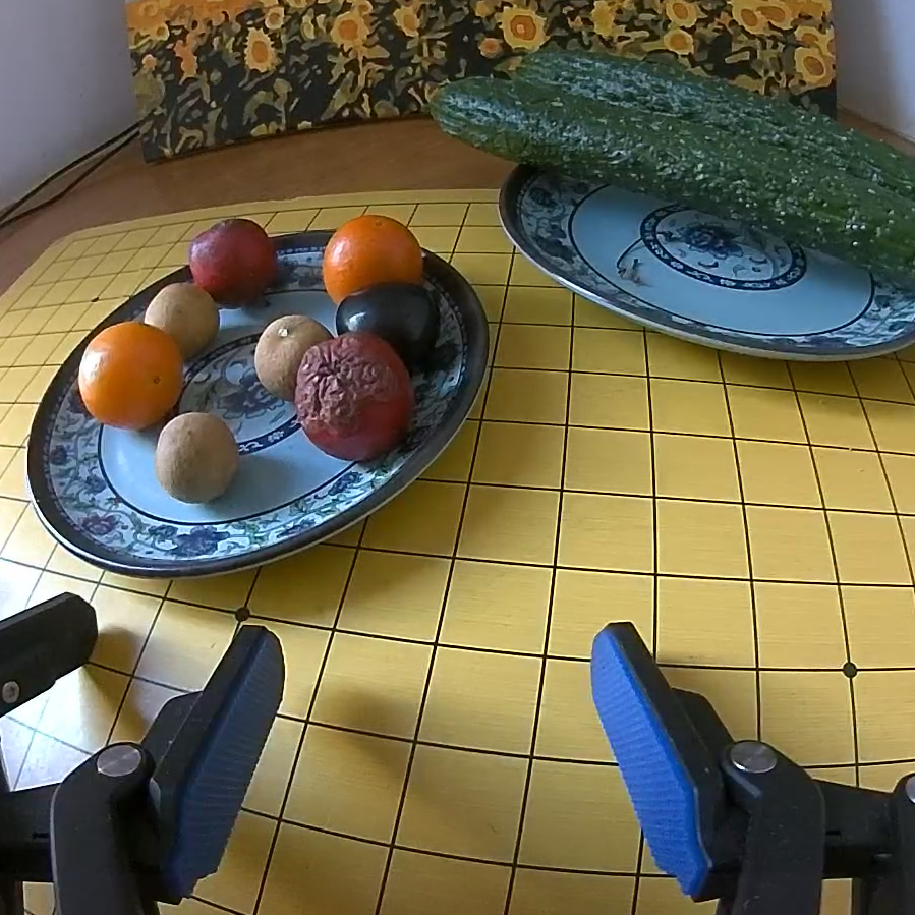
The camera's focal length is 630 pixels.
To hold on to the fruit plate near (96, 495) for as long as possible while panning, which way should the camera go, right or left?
left
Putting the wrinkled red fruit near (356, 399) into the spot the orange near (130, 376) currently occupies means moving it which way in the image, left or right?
left
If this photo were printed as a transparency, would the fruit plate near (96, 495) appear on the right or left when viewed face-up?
left
